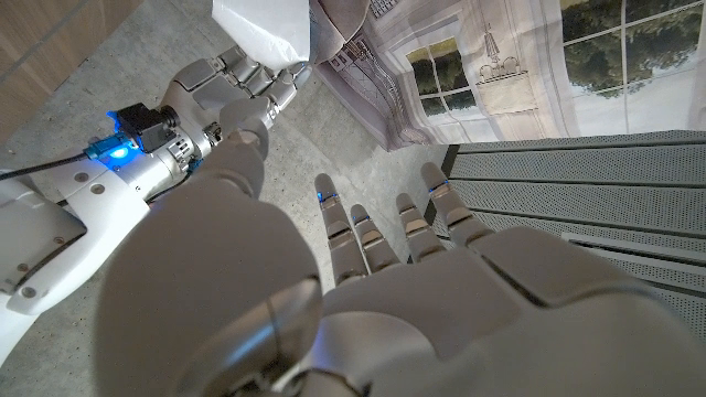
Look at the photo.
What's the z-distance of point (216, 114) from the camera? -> 283mm.
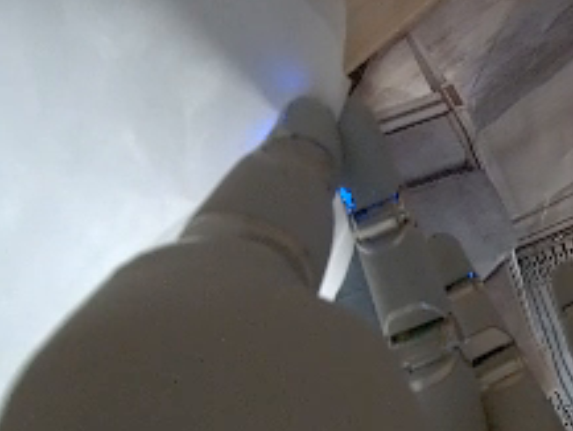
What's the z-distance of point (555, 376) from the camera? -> 515mm.
